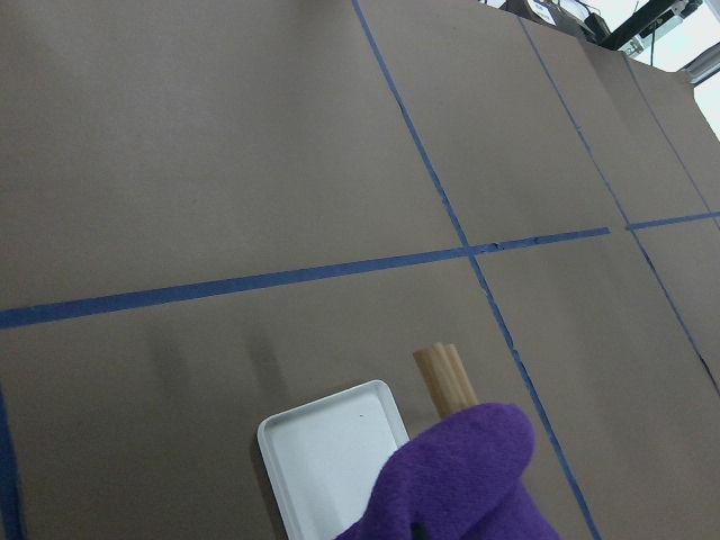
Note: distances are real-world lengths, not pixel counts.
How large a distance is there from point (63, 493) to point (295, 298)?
18.2 centimetres

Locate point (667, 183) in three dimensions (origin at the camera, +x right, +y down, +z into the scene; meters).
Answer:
(0.578, -0.168, 0.983)

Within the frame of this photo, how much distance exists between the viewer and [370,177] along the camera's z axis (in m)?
0.486

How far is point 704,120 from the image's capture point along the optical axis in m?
1.394

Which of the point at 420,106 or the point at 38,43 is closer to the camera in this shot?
the point at 38,43

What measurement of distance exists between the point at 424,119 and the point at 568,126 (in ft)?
1.153

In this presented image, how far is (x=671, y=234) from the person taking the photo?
875mm

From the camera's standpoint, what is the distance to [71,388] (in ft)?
0.896

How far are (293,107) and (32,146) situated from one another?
216 mm

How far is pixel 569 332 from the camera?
57.2 cm

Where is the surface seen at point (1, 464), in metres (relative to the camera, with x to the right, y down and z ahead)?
(-0.168, 0.089, 0.243)

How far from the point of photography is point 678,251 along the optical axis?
86.6cm

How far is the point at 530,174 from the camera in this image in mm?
674

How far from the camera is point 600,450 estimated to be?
1.682ft

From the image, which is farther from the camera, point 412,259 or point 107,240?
point 412,259

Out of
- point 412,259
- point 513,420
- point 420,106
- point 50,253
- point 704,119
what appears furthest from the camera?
point 704,119

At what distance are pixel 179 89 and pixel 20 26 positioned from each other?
4.15 inches

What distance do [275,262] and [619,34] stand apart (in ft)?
3.990

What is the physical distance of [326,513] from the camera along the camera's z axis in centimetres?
32.1

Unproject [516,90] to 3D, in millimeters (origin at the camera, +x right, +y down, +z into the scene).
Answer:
(228, -266, 762)

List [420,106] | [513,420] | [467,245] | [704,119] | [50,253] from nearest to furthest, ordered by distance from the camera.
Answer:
[513,420] → [50,253] → [467,245] → [420,106] → [704,119]

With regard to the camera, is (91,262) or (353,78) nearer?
(91,262)

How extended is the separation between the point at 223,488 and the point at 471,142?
18.81 inches
